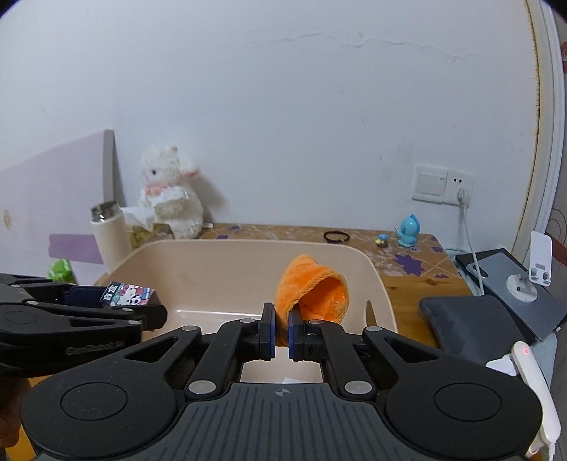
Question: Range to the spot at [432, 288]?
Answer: Somewhere near 420mm.

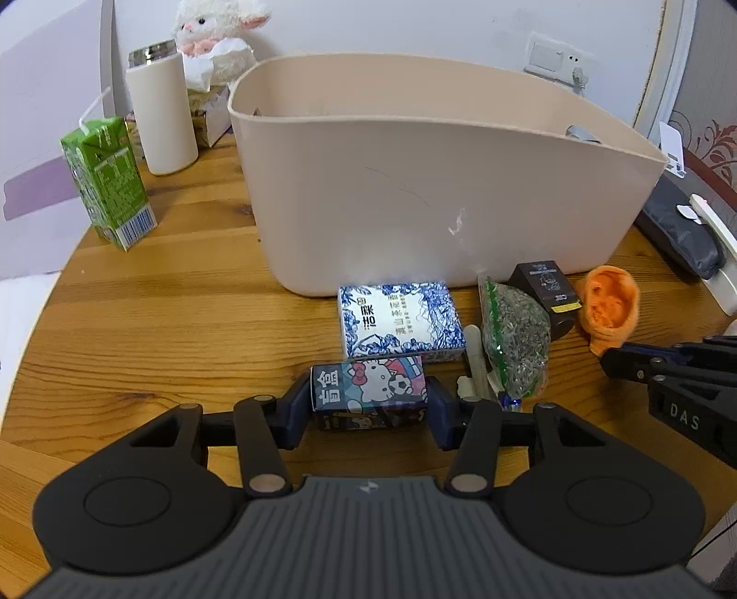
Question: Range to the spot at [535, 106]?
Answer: Somewhere near 295mm.

